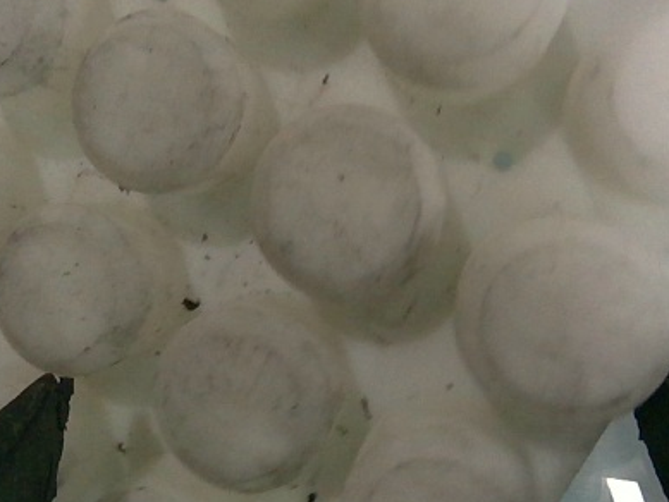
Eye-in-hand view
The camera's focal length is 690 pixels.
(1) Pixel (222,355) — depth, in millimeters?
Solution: 98
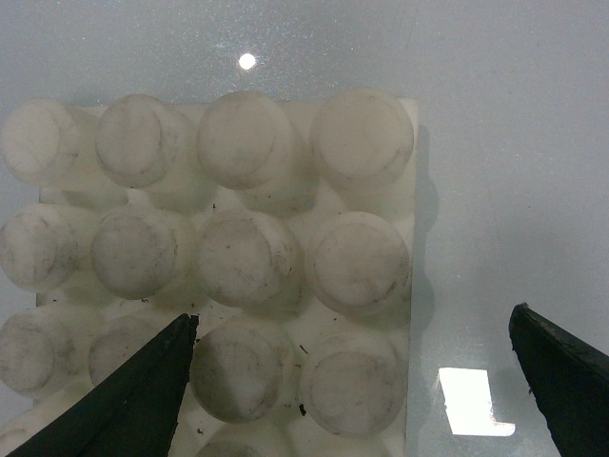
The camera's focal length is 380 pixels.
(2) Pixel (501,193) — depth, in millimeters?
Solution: 121
